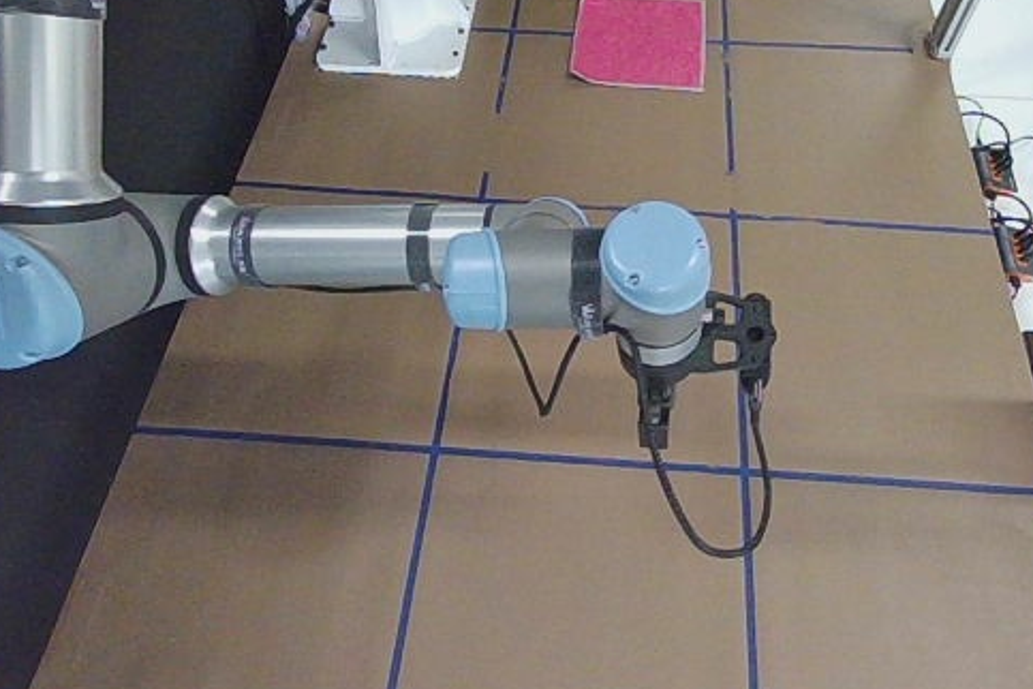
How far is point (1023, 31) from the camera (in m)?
1.64
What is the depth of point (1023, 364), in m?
1.09
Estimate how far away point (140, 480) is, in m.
1.00
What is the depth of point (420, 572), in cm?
93.6
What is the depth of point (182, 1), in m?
1.22
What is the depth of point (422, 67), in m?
1.41
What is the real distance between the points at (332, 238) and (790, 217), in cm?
75.9
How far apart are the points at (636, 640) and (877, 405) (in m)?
0.44
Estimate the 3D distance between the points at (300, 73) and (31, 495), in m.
0.76
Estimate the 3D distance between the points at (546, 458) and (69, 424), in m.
0.64
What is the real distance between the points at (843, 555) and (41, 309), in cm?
86.4
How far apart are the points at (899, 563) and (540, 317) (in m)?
0.64
